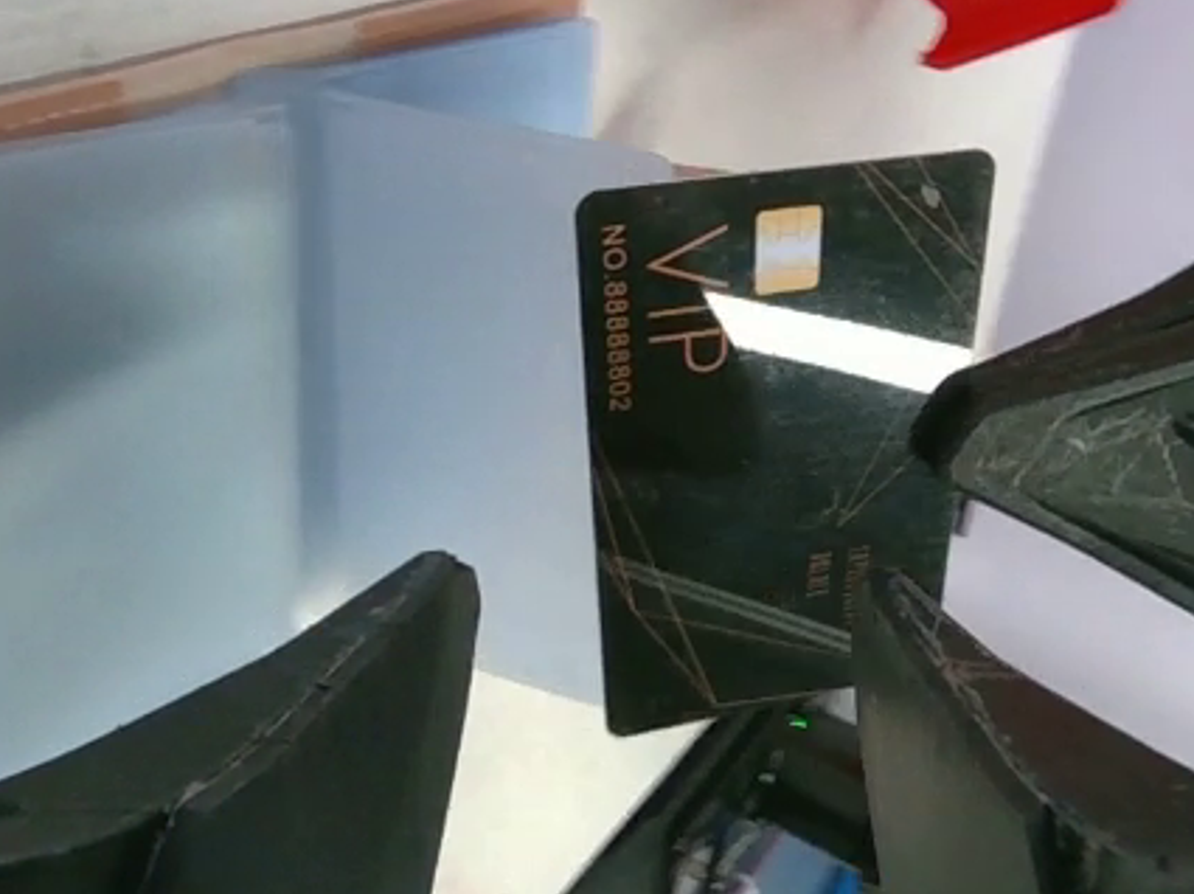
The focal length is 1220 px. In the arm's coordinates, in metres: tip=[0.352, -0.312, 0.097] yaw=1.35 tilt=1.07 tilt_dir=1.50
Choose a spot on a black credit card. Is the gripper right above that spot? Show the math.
Black credit card: at (776, 285)
Going straight down, the gripper lands at: (167, 366)
Gap right in the image ≈ 0.030 m
Gap up in the image ≈ 0.025 m
Image right, in the arm's axes = (cos(yaw), sin(yaw)) = (cos(1.35), sin(1.35)) = (0.219, 0.976)
Image up, in the arm's axes = (-sin(yaw), cos(yaw)) = (-0.976, 0.219)
Move = gap right × image right + gap up × image up = 0.030 × (0.219, 0.976) + 0.025 × (-0.976, 0.219) = (-0.018, 0.035) m
Goal = tip + move = (0.352, -0.312) + (-0.018, 0.035) = (0.334, -0.277) m
Distance to move = √((-0.018)² + 0.035²) = 0.039 m
Lined up (within 0.02 m)? 0.039 ≥ 0.02, so no
